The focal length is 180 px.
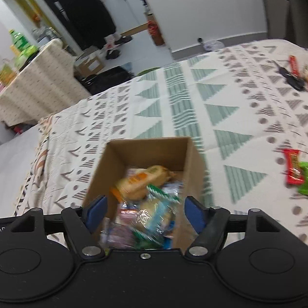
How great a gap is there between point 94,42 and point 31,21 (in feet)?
4.396

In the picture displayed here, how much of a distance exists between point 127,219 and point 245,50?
559mm

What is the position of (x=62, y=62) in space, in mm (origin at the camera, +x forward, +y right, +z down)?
(805, -493, -502)

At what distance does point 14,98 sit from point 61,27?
2700mm

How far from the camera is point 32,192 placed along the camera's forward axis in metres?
0.444

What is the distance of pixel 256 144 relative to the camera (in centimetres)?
30.3

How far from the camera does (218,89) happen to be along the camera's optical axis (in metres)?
0.413

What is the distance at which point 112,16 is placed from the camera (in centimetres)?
196.4

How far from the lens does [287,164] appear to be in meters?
0.257

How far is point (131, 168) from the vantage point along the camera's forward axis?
1.161 feet

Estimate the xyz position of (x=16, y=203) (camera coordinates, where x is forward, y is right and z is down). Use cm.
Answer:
(51.1, -50.8, 18.5)

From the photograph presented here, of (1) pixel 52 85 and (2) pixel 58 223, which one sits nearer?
(2) pixel 58 223

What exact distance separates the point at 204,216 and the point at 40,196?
0.519m

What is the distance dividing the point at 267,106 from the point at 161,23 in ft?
4.268

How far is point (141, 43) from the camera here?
6.167 ft

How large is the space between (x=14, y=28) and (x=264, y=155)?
2030 mm

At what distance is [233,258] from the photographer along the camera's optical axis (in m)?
0.050

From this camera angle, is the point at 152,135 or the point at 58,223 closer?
the point at 58,223

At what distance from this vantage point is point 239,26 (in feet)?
3.702

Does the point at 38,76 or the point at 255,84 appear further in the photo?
the point at 38,76

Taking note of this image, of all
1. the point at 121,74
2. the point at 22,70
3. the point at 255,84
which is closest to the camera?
the point at 255,84

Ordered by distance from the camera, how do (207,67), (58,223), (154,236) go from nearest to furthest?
1. (58,223)
2. (154,236)
3. (207,67)

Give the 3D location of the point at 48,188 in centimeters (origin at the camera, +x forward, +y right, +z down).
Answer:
(46.6, -30.9, 10.4)
